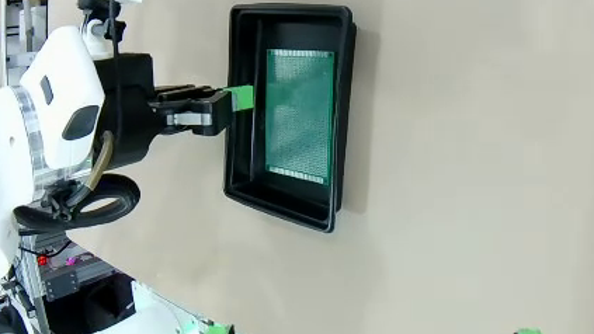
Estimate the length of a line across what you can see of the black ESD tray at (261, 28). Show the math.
Physical size ≈ 18.9 cm
Edges: (285, 217), (294, 4)
Size in pixels = sqrt((294 - 285)^2 + (217 - 4)^2) = 213 px
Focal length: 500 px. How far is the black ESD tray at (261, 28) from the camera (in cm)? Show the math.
Distance from the camera = focal length * physical size / size in pixels = 500 * 18.9 / 213 = 44.4 cm
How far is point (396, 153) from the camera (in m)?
0.406
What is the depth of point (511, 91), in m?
0.340
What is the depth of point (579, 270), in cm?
34.1
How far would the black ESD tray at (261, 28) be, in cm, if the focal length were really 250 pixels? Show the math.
Distance from the camera = focal length * physical size / size in pixels = 250 * 18.9 / 213 = 22.2 cm
